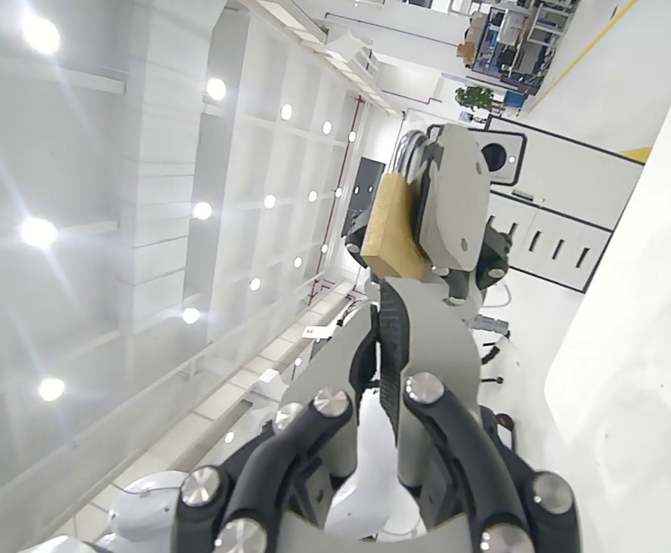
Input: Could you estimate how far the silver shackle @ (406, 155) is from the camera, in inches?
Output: Somewhere near 7.9 in.
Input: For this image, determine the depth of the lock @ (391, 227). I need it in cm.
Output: 18.2 cm from the camera.
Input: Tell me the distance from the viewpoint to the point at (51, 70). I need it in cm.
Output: The depth is 315.1 cm.
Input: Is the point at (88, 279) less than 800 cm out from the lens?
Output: yes
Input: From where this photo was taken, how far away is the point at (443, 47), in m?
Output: Maybe 6.537 m.
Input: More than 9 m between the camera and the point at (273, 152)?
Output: no
